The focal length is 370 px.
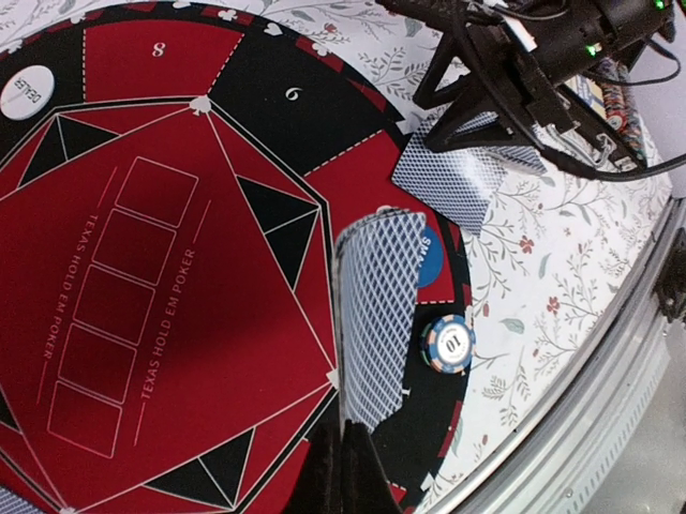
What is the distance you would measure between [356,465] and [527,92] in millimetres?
216

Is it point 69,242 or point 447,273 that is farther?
point 447,273

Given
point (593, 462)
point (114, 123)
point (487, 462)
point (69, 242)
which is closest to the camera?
point (69, 242)

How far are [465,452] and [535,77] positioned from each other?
0.259m

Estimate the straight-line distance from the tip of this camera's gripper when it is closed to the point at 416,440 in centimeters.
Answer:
16.2

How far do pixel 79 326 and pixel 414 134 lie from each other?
0.268 m

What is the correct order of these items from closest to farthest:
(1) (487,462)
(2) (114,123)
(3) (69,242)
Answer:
(3) (69,242) < (2) (114,123) < (1) (487,462)

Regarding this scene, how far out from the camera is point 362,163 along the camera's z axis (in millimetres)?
253

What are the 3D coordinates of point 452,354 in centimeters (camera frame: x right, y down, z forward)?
(7.6, 6.9, 23.1)

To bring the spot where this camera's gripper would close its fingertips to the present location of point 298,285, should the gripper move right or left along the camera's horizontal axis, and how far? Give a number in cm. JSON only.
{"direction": "left", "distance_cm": 2.6}

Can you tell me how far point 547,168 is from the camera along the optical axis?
1.069 feet

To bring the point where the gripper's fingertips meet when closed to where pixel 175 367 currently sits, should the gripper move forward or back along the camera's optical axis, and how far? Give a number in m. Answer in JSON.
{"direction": "forward", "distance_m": 0.096}

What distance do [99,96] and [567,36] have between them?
0.307 m

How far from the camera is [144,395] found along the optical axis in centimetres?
18.0

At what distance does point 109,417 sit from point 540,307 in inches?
13.25

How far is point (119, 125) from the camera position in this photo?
0.203 meters

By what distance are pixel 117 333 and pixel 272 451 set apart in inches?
4.56

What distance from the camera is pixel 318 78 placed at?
0.257 meters

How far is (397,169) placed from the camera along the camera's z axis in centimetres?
25.8

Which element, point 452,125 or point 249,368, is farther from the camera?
point 452,125

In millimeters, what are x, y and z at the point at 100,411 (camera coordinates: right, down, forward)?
(-141, 93, 168)

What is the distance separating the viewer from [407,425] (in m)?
0.226

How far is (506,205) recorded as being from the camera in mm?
295

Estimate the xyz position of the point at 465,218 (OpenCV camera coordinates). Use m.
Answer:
(0.098, -0.026, 0.273)

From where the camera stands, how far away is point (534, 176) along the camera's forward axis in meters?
0.316

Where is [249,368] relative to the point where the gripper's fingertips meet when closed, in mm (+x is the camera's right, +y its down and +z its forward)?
(-54, 17, 109)
